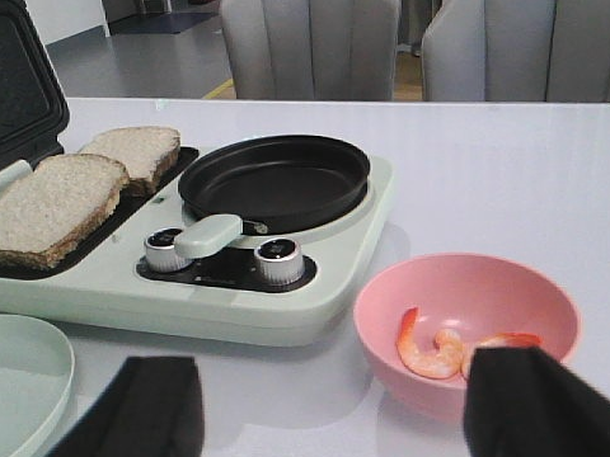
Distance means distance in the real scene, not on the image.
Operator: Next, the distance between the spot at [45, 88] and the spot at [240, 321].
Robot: 40.2 centimetres
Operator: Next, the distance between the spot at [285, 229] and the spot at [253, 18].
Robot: 137.1 centimetres
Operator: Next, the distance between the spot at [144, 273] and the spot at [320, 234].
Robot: 13.1 centimetres
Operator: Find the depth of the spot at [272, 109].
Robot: 92.5 centimetres
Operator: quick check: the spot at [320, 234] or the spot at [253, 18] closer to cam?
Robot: the spot at [320, 234]
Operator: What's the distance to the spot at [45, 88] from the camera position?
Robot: 66.6 centimetres
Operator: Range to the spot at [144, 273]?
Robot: 44.5 centimetres
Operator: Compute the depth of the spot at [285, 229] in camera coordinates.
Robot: 47.4 centimetres
